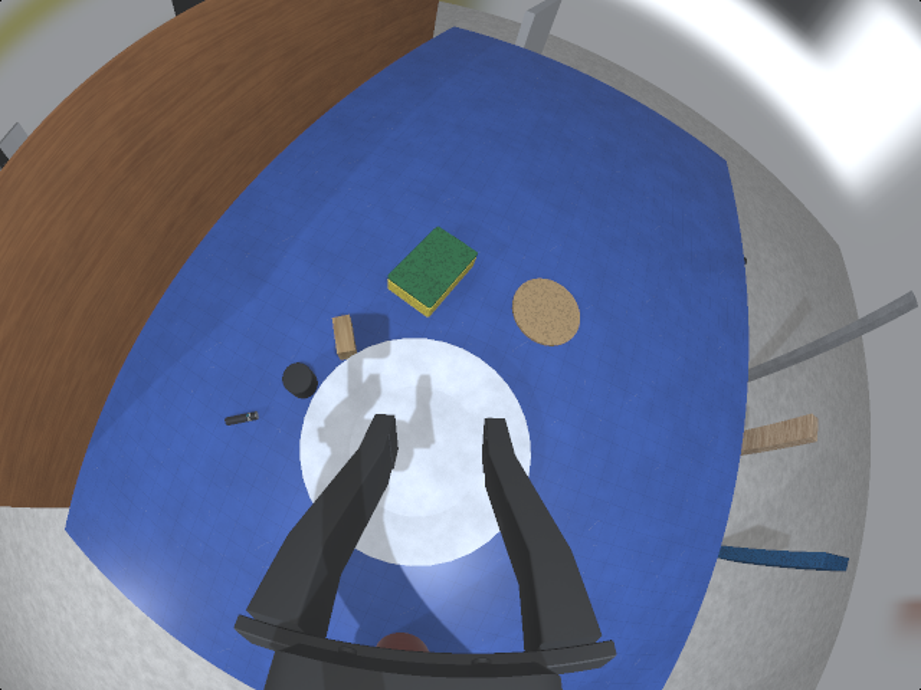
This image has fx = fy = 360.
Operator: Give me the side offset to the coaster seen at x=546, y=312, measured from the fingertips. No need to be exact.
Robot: Close to 12 cm right.
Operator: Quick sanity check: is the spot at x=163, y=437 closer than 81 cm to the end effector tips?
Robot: Yep.
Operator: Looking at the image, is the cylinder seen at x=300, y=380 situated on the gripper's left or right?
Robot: For the cylinder seen at x=300, y=380, it's left.
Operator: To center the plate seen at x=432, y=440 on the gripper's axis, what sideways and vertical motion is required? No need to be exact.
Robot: Move the gripper 2 cm left and 16 cm down.
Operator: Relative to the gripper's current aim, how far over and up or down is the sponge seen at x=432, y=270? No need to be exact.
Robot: Move 3 cm left and 1 cm up.
